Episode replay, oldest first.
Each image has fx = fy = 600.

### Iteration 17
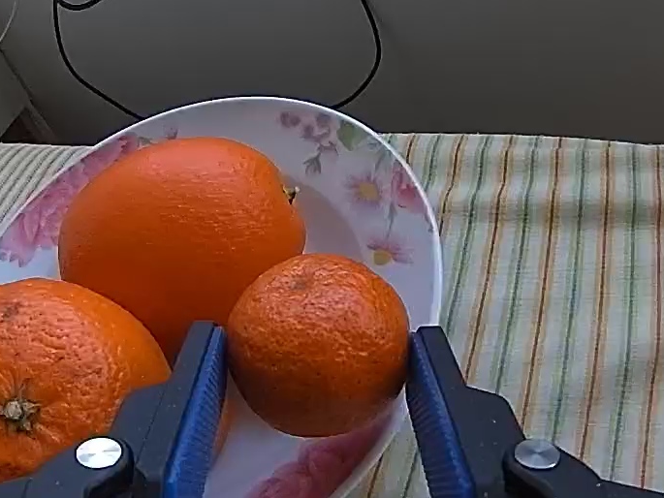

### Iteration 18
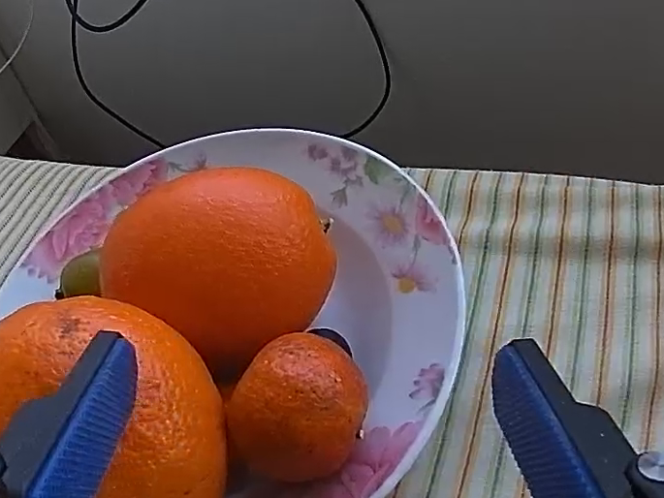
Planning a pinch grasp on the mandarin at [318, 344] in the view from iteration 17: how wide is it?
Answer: 0.035 m.
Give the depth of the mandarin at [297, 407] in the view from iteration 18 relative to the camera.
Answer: 0.136 m.
